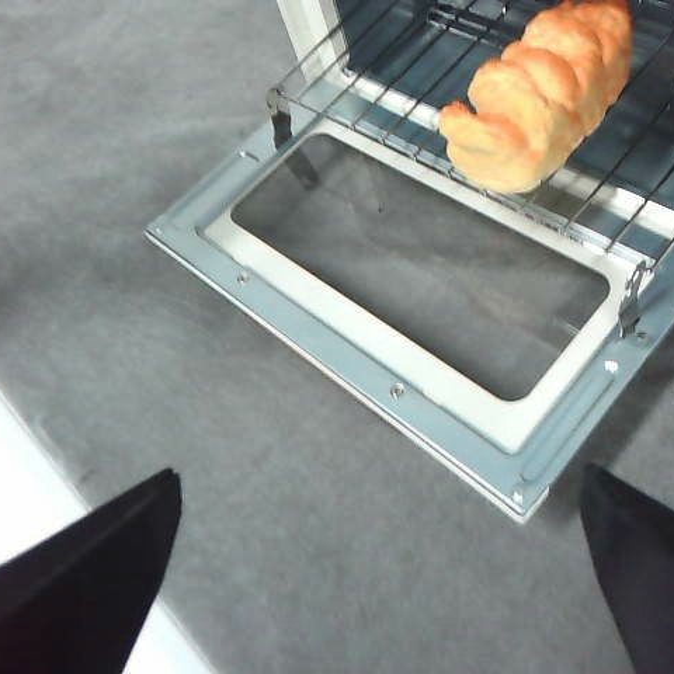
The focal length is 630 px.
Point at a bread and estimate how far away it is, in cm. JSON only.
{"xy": [539, 97], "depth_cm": 29.0}
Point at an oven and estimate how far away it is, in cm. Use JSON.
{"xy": [486, 316], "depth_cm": 37.8}
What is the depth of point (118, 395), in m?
0.402
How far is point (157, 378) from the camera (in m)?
0.403
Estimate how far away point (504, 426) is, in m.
0.313
